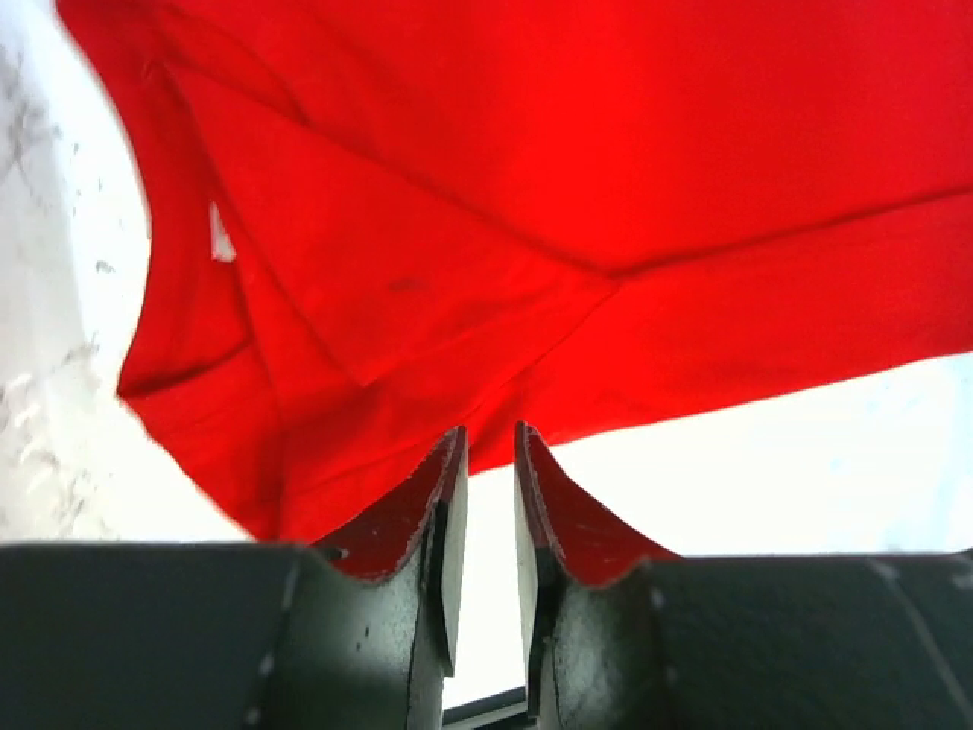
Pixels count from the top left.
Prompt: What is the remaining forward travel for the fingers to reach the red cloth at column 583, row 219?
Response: 18.1 cm

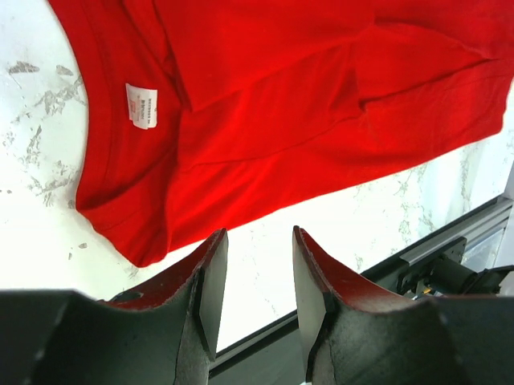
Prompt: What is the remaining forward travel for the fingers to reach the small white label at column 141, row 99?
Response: 9.7 cm

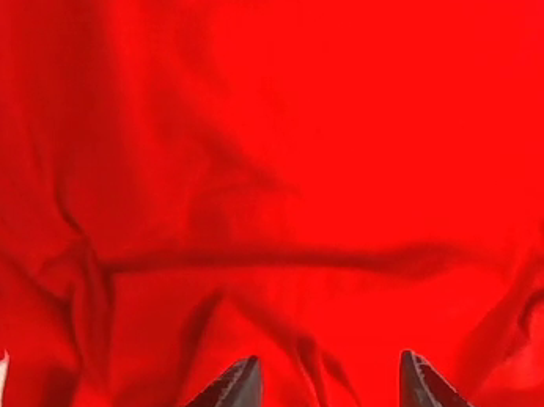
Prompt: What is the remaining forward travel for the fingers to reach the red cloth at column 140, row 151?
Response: 3.0 cm

